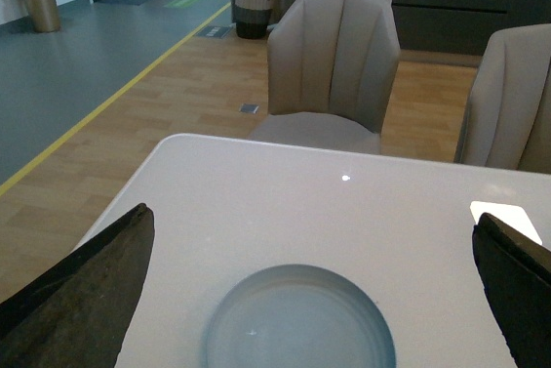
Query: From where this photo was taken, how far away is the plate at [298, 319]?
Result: ~45.4 centimetres
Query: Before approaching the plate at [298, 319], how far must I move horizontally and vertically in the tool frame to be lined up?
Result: right by 1.8 centimetres and down by 34.1 centimetres
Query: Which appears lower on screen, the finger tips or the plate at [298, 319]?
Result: the plate at [298, 319]
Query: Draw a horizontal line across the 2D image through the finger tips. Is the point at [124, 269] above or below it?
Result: below
